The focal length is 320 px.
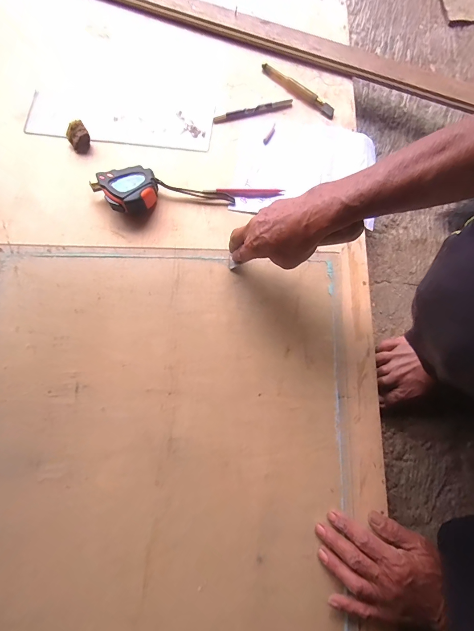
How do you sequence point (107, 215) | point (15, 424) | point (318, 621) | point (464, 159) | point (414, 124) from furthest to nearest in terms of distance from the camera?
point (414, 124), point (107, 215), point (15, 424), point (318, 621), point (464, 159)

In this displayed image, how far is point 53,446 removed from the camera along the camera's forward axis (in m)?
0.43

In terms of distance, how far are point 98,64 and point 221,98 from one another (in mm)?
242

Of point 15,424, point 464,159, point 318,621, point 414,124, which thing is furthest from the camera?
point 414,124

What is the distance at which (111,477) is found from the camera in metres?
0.42

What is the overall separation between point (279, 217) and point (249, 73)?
384 millimetres

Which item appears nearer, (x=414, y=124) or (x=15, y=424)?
(x=15, y=424)

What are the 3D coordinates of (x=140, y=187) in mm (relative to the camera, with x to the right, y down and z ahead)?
(-148, -196, 485)

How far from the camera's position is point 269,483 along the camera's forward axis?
42.4 cm

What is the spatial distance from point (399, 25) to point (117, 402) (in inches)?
35.82

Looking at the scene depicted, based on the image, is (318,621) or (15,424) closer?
(318,621)

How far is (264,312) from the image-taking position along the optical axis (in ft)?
1.58

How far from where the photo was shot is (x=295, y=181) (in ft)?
1.74

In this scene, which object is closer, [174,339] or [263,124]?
[174,339]

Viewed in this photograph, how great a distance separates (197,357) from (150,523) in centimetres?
22.3

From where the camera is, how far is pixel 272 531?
411mm

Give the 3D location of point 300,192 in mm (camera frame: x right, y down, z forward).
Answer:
(105, -205, 527)

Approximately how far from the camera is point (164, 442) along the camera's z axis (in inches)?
17.21

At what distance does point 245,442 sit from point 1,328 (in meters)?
0.40

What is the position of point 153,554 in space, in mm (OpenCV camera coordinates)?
(-107, 308, 408)

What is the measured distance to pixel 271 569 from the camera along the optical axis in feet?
1.31

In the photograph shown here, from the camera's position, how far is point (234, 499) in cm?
42.1

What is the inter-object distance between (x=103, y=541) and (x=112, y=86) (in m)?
0.72
